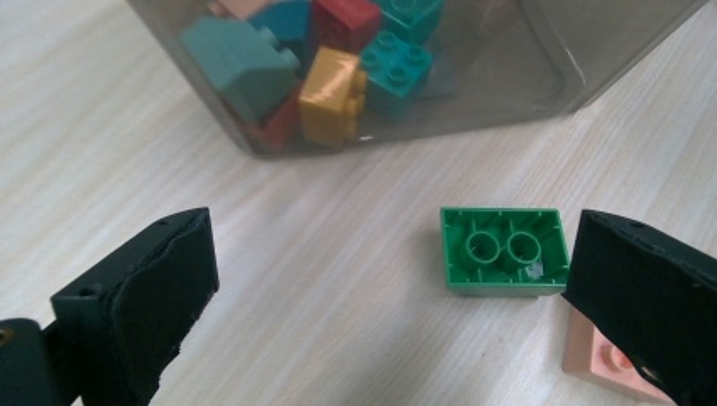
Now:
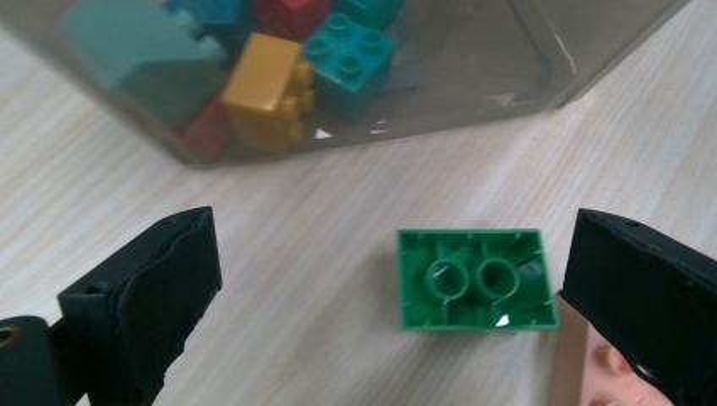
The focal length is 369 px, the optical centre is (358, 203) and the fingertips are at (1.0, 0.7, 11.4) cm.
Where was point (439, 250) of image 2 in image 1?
[473, 226]
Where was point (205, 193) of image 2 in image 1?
[271, 180]
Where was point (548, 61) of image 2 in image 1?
[561, 74]
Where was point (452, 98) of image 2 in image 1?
[482, 103]
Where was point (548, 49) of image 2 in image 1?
[561, 64]
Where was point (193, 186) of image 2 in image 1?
[261, 174]
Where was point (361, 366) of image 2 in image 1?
[408, 321]
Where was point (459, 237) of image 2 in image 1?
[491, 215]
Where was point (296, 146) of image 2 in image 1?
[349, 141]
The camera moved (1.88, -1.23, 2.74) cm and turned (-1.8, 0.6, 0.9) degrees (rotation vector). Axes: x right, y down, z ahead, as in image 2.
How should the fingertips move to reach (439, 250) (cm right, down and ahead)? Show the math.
Same point in image 1: (473, 226)
Lens distortion: small
Without the rotation = (473, 226) rotated by (1.8, -0.6, -0.9) degrees = (469, 213)
Disparity in y = 213 - 250 = -37 px
Pixels from centre = 213 - 203 = 10 px
Depth = (focal length * move down - pixels from centre * move ahead) / disparity = (369 * (-1.23) - 10 * 2.74) / (-37) = (-453.87 - 27.4) / (-37) = -481.27 / (-37) = 13.0 cm
Right of the camera = (x - centre x) * depth / focal length = (439 - 358) * 13.0 / 369 = 2.9 cm
Down from the camera = (y - centre y) * depth / focal length = (250 - 203) * 13.0 / 369 = 1.7 cm
Offset = (right, down, depth) - fingertips = (2.9, 1.7, 13.0) - (1.0, 0.7, 11.4) = (1.9, 1.0, 1.6) cm
Between the fingers? maybe
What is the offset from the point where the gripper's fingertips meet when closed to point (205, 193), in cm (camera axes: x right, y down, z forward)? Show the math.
Same point in image 1: (271, 180)
Lens distortion: small
Without the rotation = (271, 180) rotated by (1.8, -0.6, -0.9) degrees = (266, 170)
Disparity in x = 266 - 205 = 61 px
Pixels from centre = 266 - 358 = -92 px
Depth = (focal length * move right - pixels from centre * move ahead) / disparity = (369 * 1.88 - (-92) * 2.74) / 61 = (693.72 - (-252.08)) / 61 = 945.8 / 61 = 15.5 cm
Right of the camera = (x - centre x) * depth / focal length = (205 - 358) * 15.5 / 369 = -6.4 cm
Down from the camera = (y - centre y) * depth / focal length = (193 - 203) * 15.5 / 369 = -0.4 cm
Offset = (right, down, depth) - fingertips = (-6.4, -0.4, 15.5) - (1.0, 0.7, 11.4) = (-7.4, -1.1, 4.1) cm
Between the fingers? no
